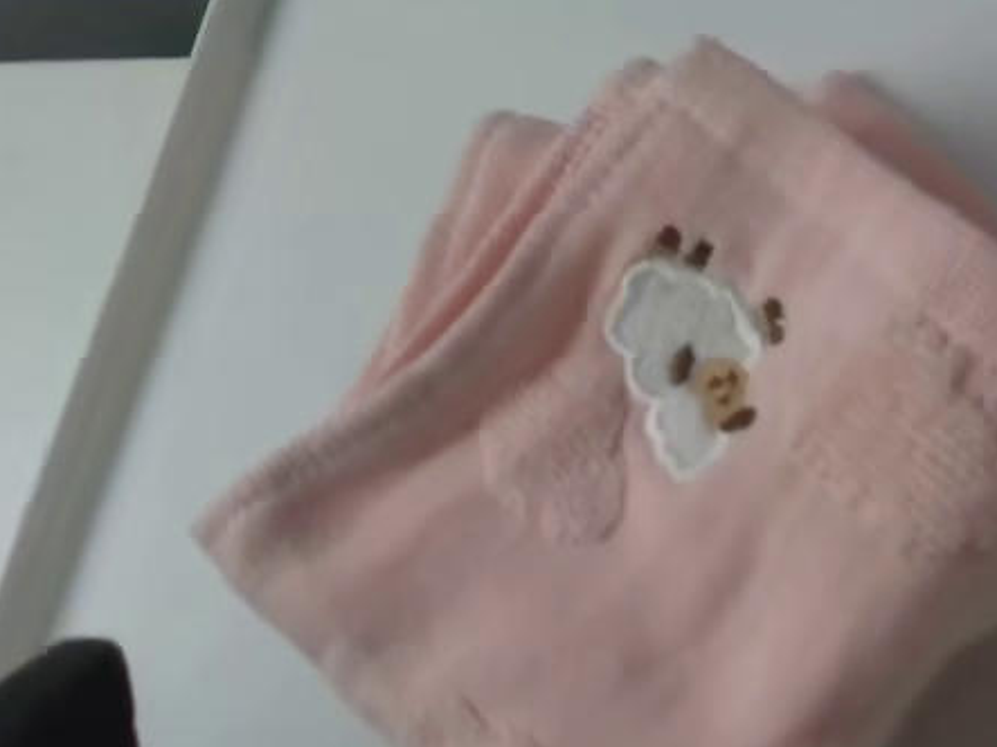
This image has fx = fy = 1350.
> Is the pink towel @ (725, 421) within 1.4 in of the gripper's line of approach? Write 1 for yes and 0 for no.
1
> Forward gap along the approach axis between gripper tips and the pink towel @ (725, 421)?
8.5 cm.
